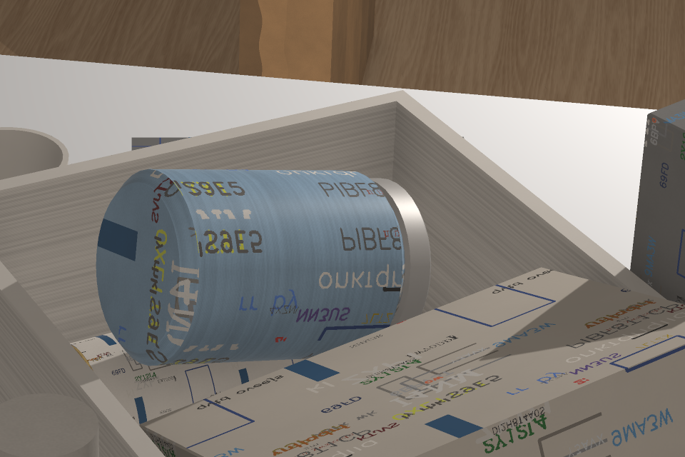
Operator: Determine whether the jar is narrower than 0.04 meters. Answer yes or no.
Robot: no
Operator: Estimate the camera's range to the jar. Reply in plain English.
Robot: It's 1.041 meters away.
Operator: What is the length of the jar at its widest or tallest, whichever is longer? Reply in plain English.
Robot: I'd guess 0.151 meters.
